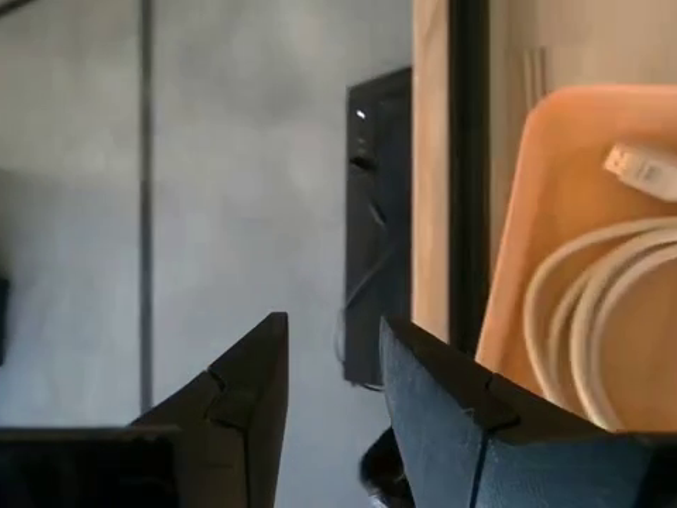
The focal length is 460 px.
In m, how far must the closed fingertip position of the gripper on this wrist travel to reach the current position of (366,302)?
0.50

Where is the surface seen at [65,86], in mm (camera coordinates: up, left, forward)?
(771, 1258, 2007)

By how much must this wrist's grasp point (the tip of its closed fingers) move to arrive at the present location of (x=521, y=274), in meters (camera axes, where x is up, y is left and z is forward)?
(0.009, -0.095, 0.142)

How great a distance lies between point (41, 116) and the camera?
209.2 centimetres

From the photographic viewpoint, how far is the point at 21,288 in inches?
85.22

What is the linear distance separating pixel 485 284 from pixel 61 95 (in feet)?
7.72

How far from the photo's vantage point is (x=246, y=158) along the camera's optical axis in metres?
1.52

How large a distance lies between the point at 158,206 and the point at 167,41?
63.3cm

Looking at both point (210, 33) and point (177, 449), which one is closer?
point (177, 449)

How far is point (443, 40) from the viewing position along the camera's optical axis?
0.926 feet

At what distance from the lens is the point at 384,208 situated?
1.903 ft

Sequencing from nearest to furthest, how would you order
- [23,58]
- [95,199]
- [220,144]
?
[220,144], [95,199], [23,58]

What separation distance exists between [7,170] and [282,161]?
170.7 cm

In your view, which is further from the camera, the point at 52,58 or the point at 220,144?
the point at 52,58

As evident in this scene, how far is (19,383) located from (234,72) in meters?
1.89

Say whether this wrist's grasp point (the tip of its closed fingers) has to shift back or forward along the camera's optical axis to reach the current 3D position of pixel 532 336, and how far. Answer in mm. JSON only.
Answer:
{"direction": "forward", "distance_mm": 141}

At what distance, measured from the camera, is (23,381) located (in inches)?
84.51

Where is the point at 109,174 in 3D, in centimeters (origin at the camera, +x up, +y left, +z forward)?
(33.7, 97.0, 186.0)

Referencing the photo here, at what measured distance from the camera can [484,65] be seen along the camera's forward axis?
0.28 m

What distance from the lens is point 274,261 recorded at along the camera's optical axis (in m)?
1.46

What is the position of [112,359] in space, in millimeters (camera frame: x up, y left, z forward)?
(-439, 946, 1831)

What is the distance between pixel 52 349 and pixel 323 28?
6.029ft

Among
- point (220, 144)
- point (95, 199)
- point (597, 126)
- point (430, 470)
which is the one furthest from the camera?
point (95, 199)

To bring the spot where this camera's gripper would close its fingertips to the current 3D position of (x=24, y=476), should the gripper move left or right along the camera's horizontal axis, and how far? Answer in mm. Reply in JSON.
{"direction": "left", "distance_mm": 26}

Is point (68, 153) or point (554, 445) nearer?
point (554, 445)

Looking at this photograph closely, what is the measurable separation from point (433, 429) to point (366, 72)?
135.2 cm

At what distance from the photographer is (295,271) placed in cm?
142.1
